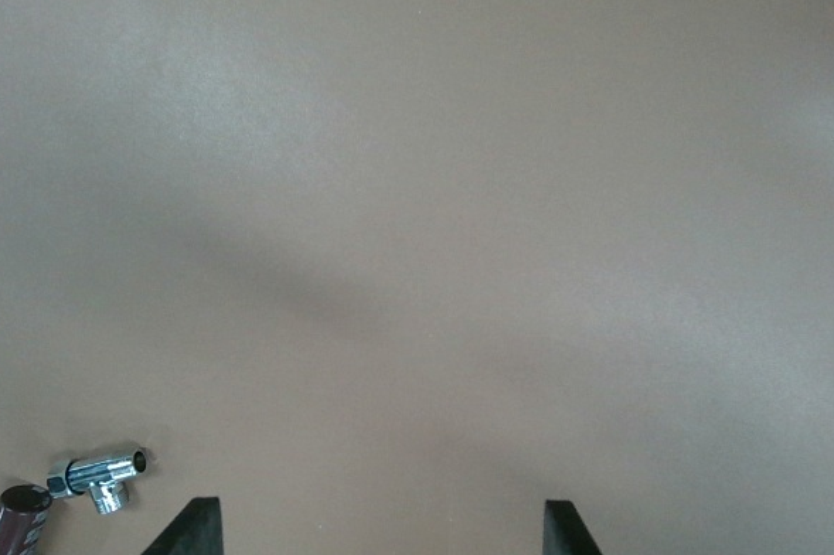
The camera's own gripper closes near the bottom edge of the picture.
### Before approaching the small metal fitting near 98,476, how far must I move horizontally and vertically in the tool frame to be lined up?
19.7cm to the left, then 5.4cm down

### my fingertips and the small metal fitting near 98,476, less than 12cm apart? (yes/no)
No

